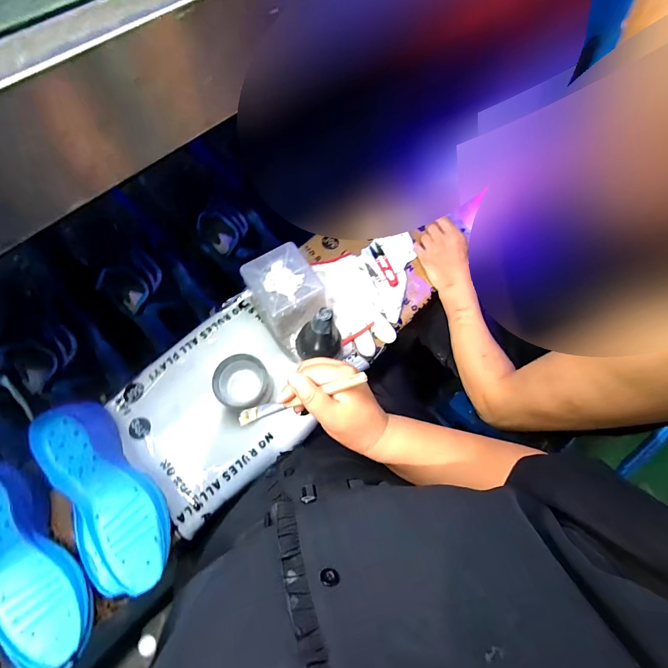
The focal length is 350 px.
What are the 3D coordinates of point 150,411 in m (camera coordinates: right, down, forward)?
(-0.291, 0.124, 0.549)

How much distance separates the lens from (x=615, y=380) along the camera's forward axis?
14.33 inches

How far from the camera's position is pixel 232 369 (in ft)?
1.742

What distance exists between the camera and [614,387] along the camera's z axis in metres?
0.368

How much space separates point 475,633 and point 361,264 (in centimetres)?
55.0

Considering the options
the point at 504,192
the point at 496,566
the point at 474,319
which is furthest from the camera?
the point at 504,192

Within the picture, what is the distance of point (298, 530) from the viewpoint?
0.258m

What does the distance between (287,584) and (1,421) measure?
0.653 meters

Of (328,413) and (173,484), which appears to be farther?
(173,484)

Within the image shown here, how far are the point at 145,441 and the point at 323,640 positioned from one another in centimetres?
43.9

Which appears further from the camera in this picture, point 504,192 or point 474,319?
point 504,192

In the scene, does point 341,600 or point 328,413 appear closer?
point 341,600

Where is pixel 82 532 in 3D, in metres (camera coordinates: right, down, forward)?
(-0.338, 0.266, 0.465)

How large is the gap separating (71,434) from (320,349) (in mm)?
362

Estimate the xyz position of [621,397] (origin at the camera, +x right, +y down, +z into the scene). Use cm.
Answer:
(30.3, 6.6, 36.4)

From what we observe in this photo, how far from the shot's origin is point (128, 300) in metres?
0.627

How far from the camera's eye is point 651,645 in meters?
0.153

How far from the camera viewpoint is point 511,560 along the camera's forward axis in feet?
0.677

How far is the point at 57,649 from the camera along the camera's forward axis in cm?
41.3

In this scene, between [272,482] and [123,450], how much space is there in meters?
0.285

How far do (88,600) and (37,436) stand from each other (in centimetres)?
21.9

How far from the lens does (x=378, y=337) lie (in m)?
0.610

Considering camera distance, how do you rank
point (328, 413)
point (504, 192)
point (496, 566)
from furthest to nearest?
point (504, 192), point (328, 413), point (496, 566)
